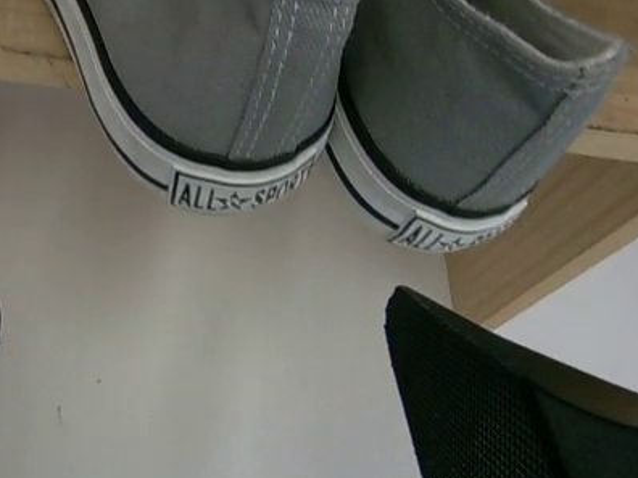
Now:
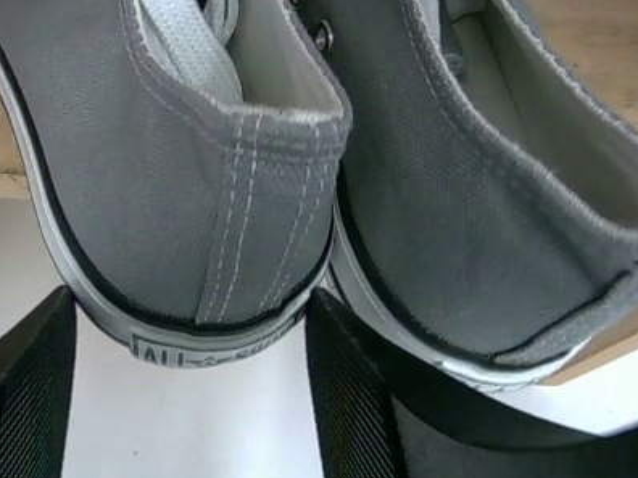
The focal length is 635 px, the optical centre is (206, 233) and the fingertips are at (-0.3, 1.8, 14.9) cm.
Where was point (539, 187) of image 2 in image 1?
[504, 42]
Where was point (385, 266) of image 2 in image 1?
[377, 130]
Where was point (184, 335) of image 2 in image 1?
[218, 170]
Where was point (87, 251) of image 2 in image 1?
[138, 103]
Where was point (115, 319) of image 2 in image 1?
[160, 160]
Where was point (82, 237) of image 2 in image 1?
[134, 91]
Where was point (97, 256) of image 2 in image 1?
[147, 105]
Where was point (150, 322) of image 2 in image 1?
[191, 158]
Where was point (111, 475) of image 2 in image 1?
[76, 400]
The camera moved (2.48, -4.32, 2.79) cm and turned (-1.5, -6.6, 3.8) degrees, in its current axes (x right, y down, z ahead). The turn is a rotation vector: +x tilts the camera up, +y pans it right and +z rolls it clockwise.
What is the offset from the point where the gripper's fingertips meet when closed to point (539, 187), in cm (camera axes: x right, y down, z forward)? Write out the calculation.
Same point in image 1: (504, 42)
Lens distortion: small
With the camera's turn undone = (504, 42) rotated by (1.5, 6.6, -3.8) degrees = (587, -12)
Parallax in y = -12 − 187 = -199 px
Pixels from centre = -12 − 233 = -245 px
Depth = (focal length × move down − pixels from centre × move ahead) ÷ parallax = (635 × (-4.32) − (-245) × 2.79) ÷ (-199) = (-2743.2 − (-683.55)) ÷ (-199) = -2059.65 ÷ (-199) = 10.3 cm
Right of the camera = (x − centre x) × depth ÷ focal length = (539 − 206) × 10.3 ÷ 635 = 5.4 cm
Down from the camera = (y − centre y) × depth ÷ focal length = (187 − 233) × 10.3 ÷ 635 = -0.7 cm
Offset = (right, down, depth) − fingertips = (5.4, -0.7, 10.3) − (-0.3, 1.8, 14.9) = (5.7, -2.5, -4.6) cm
Between the fingers? no
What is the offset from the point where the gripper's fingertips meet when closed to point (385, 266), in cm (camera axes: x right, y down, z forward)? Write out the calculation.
Same point in image 1: (377, 130)
Lens distortion: small
With the camera's turn undone = (377, 130) rotated by (1.5, 6.6, -3.8) degrees = (451, 94)
Parallax in y = 94 − 266 = -172 px
Pixels from centre = 94 − 233 = -139 px
Depth = (focal length × move down − pixels from centre × move ahead) ÷ parallax = (635 × (-4.32) − (-139) × 2.79) ÷ (-172) = (-2743.2 − (-387.81)) ÷ (-172) = -2355.39 ÷ (-172) = 13.7 cm
Right of the camera = (x − centre x) × depth ÷ focal length = (385 − 206) × 13.7 ÷ 635 = 3.9 cm
Down from the camera = (y − centre y) × depth ÷ focal length = (266 − 233) × 13.7 ÷ 635 = 0.7 cm
Offset = (right, down, depth) − fingertips = (3.9, 0.7, 13.7) − (-0.3, 1.8, 14.9) = (4.2, -1.1, -1.2) cm
Between the fingers? maybe
